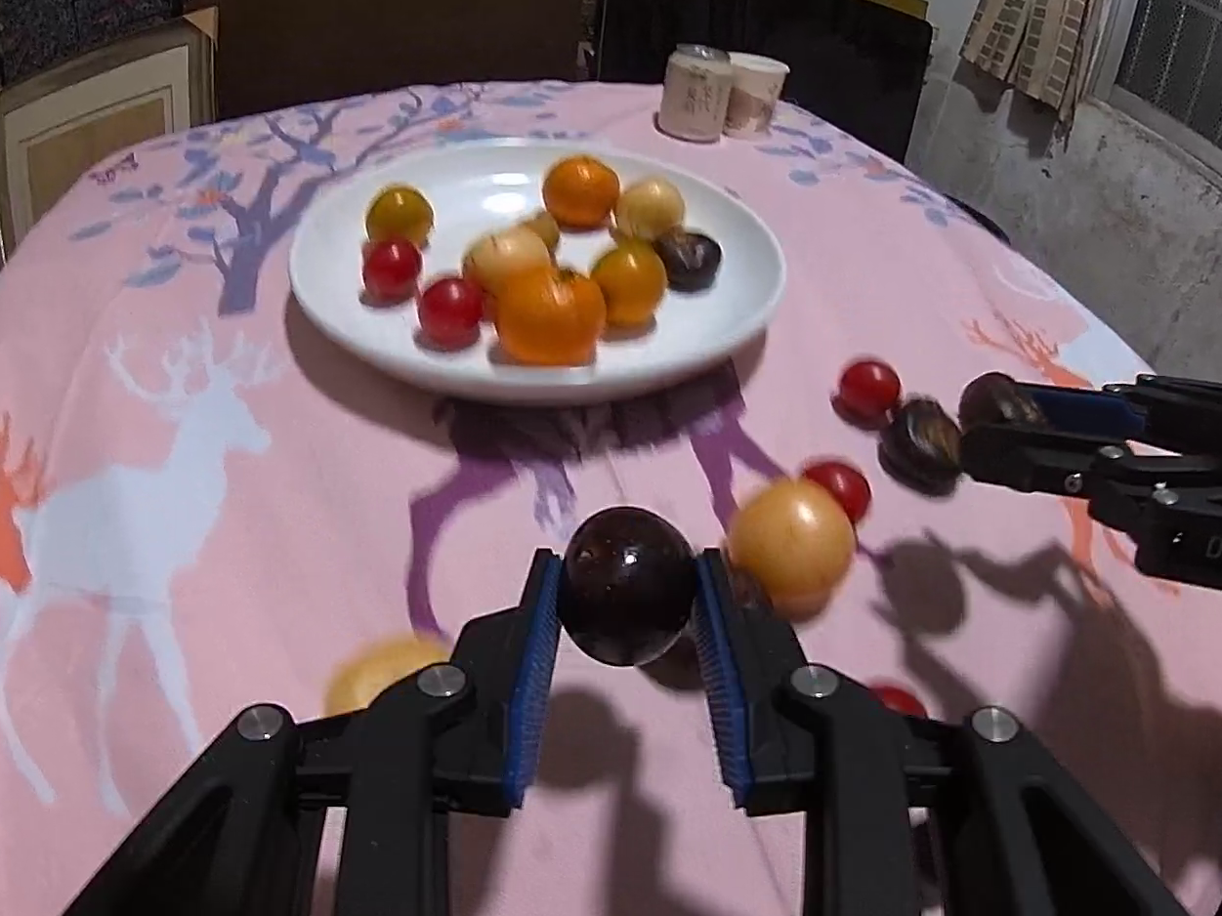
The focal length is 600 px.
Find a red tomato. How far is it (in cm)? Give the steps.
Location: (451, 304)
Edge pixels: (451, 275), (451, 349)
Apparent size = 349 - 275 = 74 px
True size ≈ 3.2 cm
Depth = focal length * true size / apparent size = 600 * 3.2 / 74 = 25.9 cm
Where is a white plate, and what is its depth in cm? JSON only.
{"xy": [479, 189], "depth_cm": 36.6}
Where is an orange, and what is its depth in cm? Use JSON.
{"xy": [582, 189], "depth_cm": 33.4}
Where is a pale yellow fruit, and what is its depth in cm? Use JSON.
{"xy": [788, 537], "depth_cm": 18.6}
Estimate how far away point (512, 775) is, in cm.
6.2
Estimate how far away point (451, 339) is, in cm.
24.9
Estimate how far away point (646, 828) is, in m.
0.139
